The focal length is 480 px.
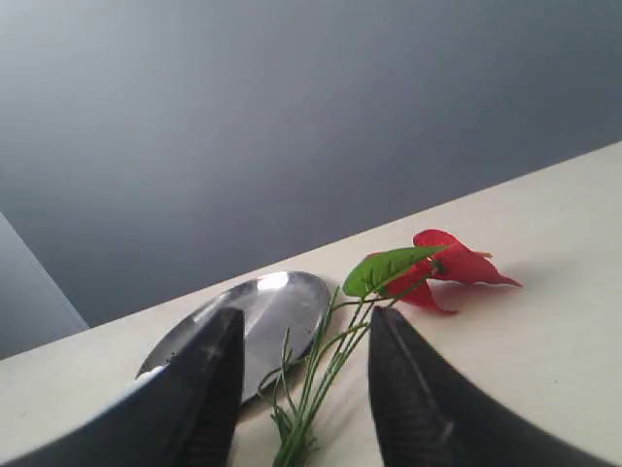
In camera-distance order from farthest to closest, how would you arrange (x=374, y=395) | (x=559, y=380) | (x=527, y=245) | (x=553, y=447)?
(x=527, y=245)
(x=559, y=380)
(x=374, y=395)
(x=553, y=447)

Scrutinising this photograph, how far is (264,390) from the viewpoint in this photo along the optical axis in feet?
1.572

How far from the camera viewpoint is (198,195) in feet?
3.581

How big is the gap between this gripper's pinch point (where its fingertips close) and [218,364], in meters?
0.035

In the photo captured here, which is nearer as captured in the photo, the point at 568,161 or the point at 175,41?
the point at 568,161

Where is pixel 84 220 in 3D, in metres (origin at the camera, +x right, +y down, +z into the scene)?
(-0.558, 0.017, 1.194)

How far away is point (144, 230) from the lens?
3.832 ft

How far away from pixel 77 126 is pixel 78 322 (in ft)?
2.016

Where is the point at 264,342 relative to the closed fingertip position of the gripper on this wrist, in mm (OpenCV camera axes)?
(-52, 119, 441)

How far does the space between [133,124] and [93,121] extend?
0.309ft

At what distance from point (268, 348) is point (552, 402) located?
30.2 cm

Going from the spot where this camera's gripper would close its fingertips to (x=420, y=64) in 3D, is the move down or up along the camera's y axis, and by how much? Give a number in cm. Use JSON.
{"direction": "up", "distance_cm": 29.8}

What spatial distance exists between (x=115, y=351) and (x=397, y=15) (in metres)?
0.716

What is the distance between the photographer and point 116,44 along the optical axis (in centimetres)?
96.9

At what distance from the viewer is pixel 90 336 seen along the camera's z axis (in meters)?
0.823

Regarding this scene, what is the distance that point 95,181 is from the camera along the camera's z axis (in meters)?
1.132

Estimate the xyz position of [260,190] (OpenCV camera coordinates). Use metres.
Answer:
(-0.107, -0.052, 1.052)

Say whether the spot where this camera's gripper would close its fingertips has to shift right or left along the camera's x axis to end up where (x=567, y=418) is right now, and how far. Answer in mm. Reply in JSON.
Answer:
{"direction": "right", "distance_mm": 172}

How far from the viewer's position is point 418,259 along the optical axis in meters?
0.444

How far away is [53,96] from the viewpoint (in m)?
1.050

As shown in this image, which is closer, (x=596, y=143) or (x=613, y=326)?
(x=613, y=326)

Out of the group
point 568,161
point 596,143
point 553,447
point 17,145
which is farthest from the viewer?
point 17,145

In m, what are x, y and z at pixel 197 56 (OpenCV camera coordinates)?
(-0.220, -0.308, 0.947)

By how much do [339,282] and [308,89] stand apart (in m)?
0.457

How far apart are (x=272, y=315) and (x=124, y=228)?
70.6cm

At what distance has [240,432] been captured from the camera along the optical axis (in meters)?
0.451

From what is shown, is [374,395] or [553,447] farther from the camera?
[374,395]
